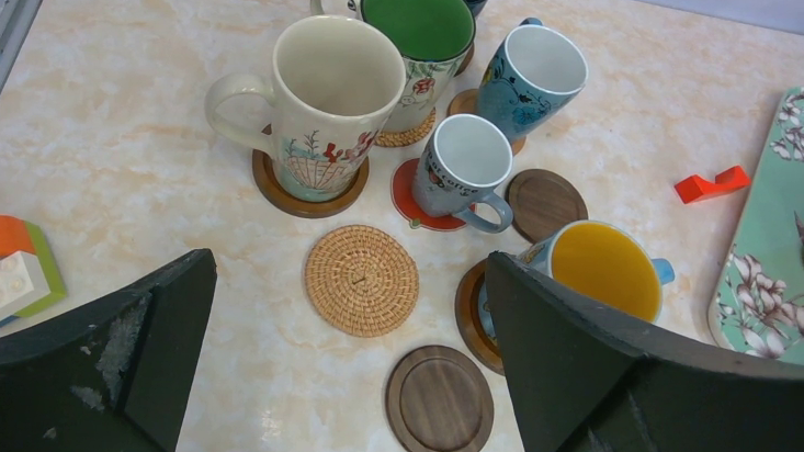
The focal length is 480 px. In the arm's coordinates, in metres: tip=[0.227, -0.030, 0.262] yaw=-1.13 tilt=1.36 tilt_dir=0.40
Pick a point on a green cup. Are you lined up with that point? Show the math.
Green cup: at (408, 4)
Going straight down, the gripper lands at: (284, 376)
Gap right in the image ≈ 0.085 m
Gap up in the image ≈ 0.308 m
Image right, in the arm's axes = (cos(yaw), sin(yaw)) = (cos(-1.13), sin(-1.13)) = (0.427, -0.904)
Image up, in the arm's axes = (-sin(yaw), cos(yaw)) = (0.904, 0.427)
Move = gap right × image right + gap up × image up = 0.085 × (0.427, -0.904) + 0.308 × (0.904, 0.427) = (0.315, 0.055) m
Target = tip + move = (0.227, -0.030) + (0.315, 0.055) = (0.542, 0.025) m
Length of the move = √(0.315² + 0.055²) = 0.320 m
Lined up (within 0.02 m)? 0.320 ≥ 0.02, so no
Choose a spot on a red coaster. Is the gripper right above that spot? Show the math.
Red coaster: at (443, 224)
Going straight down, the gripper lands at: (284, 376)
Gap right in the image ≈ 0.141 m
Gap up in the image ≈ 0.139 m
Image right, in the arm's axes = (cos(yaw), sin(yaw)) = (cos(-1.13), sin(-1.13)) = (0.427, -0.904)
Image up, in the arm's axes = (-sin(yaw), cos(yaw)) = (0.904, 0.427)
Move = gap right × image right + gap up × image up = 0.141 × (0.427, -0.904) + 0.139 × (0.904, 0.427) = (0.186, -0.068) m
Target = tip + move = (0.227, -0.030) + (0.186, -0.068) = (0.413, -0.098) m
Length of the move = √(0.186² + (-0.068)²) = 0.198 m
Lined up (within 0.02 m)? 0.198 ≥ 0.02, so no
